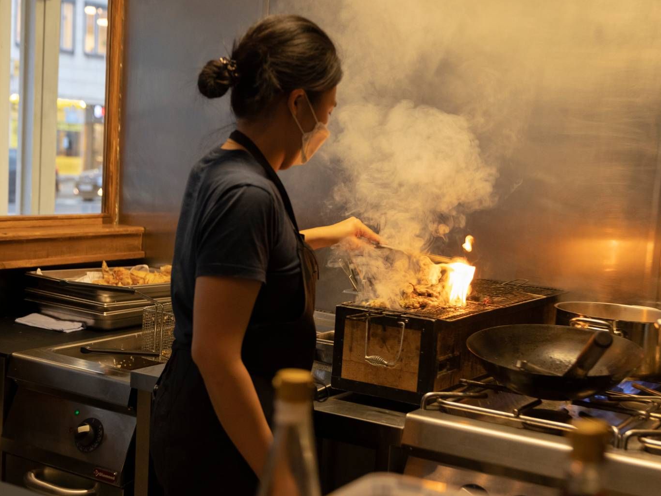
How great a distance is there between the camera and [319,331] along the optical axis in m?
2.61

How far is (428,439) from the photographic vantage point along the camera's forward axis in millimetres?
1671

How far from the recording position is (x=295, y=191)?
289 centimetres

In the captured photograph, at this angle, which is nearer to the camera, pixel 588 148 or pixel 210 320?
pixel 210 320

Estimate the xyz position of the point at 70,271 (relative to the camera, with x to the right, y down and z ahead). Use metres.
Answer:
(-1.03, 0.09, 2.92)

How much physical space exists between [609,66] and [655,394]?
3.44 ft

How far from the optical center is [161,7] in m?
3.19

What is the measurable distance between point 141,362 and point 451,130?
130cm

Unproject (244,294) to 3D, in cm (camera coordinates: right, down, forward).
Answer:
(-16, 8, 134)

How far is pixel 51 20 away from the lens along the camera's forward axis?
3184mm

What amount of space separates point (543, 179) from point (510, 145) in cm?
16

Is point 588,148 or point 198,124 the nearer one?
point 588,148

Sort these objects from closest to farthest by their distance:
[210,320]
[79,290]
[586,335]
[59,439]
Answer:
[210,320], [586,335], [59,439], [79,290]

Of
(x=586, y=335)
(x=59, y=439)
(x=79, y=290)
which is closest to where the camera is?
(x=586, y=335)

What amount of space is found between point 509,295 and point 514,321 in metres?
0.11

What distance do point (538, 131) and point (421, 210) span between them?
46 centimetres

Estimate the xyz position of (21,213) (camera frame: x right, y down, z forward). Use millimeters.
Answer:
(-1299, -143, 3086)

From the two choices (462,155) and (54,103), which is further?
(54,103)

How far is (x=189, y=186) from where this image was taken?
1.54 m

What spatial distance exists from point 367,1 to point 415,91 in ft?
1.25

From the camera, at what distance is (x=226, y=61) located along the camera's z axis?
59.4 inches

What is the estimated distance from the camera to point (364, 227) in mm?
2134

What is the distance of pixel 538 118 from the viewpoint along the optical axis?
2398 mm
